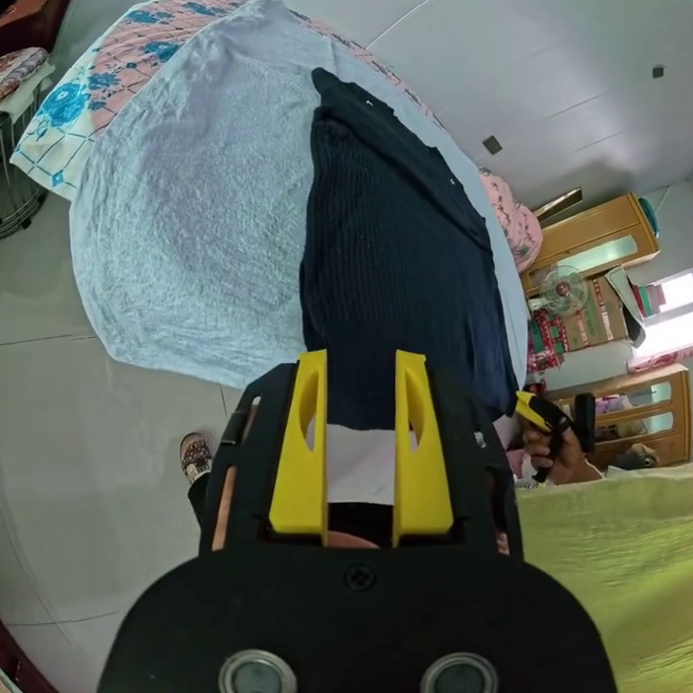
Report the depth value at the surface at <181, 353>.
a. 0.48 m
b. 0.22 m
b. 0.22 m
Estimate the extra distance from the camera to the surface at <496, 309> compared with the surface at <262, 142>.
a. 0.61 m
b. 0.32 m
b. 0.32 m
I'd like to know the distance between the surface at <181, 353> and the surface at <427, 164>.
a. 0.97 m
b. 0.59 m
b. 0.59 m
